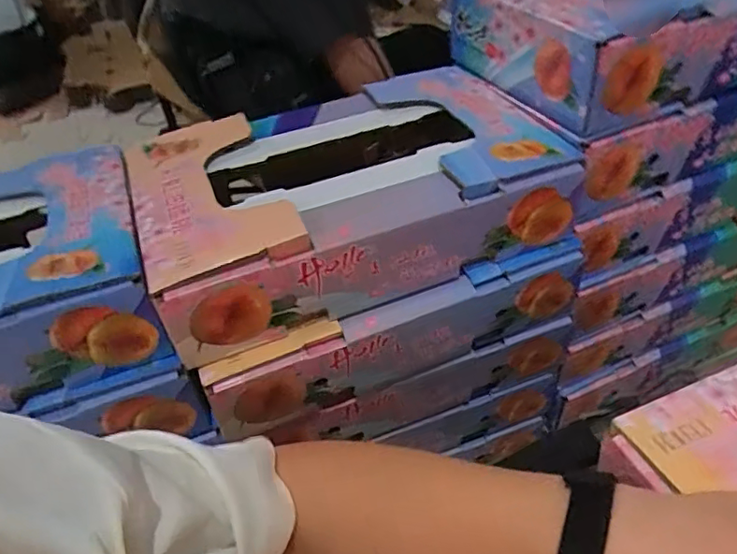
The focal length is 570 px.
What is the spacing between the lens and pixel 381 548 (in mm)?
377

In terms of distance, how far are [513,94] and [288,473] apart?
0.508 meters

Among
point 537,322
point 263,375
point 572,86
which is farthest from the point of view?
point 537,322

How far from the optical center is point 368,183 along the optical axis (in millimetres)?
560

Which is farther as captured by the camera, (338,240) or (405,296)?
(405,296)

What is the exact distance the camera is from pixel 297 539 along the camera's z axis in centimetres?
37.9

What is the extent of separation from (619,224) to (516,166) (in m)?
0.208

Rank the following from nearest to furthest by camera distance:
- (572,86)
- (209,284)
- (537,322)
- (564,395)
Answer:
(209,284)
(572,86)
(537,322)
(564,395)

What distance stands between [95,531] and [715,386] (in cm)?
38.7

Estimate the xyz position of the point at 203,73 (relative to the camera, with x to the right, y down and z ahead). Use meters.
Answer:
(-0.325, -0.400, 1.126)

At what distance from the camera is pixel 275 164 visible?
2.057 ft

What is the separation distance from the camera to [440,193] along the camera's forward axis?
530 millimetres

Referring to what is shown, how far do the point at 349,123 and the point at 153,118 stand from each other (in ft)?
7.213

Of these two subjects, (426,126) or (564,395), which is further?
(564,395)

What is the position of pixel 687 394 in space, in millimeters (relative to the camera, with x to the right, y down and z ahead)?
(219, 80, 393)

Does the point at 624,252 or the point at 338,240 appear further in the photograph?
the point at 624,252

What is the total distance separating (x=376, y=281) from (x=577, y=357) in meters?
0.391

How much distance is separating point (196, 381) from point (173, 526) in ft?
0.858

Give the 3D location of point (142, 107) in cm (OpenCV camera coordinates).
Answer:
(-102.9, -77.4, 261.0)

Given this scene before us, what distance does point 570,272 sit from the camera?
61.9cm

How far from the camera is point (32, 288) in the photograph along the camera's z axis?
0.475 metres

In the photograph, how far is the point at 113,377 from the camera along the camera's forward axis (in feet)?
1.688

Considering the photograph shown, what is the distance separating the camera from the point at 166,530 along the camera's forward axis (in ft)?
0.908
